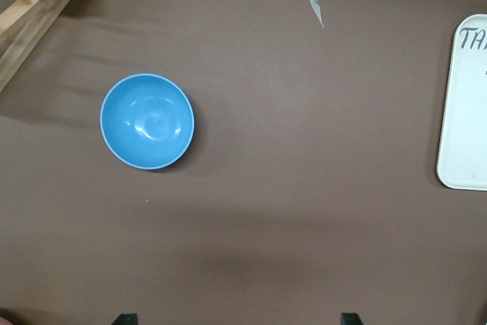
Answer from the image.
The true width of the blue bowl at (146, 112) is 13.1 centimetres.
